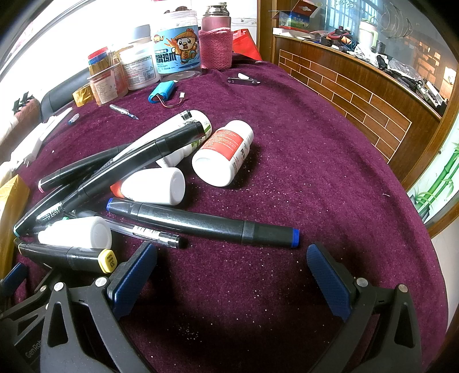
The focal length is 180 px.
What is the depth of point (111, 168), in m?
0.122
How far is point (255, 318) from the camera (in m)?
0.099
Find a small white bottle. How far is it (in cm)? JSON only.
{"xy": [219, 159], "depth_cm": 13.3}
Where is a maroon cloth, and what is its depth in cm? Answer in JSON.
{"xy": [217, 306], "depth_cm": 10.5}
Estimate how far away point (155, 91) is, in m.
0.250
